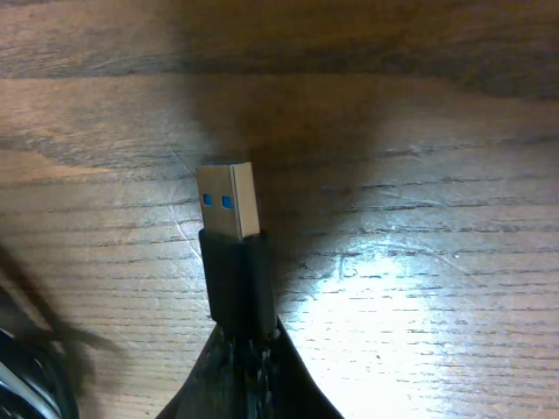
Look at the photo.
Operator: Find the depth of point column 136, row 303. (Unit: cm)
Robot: About 10.7 cm from the camera.
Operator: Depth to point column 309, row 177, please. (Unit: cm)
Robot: About 7.8 cm.
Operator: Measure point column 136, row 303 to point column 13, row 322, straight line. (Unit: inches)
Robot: Estimated: 2.2 in.
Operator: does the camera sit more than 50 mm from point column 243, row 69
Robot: yes
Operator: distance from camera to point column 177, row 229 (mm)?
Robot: Around 90 mm.
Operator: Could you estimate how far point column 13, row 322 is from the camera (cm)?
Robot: I'd say 12.2 cm.
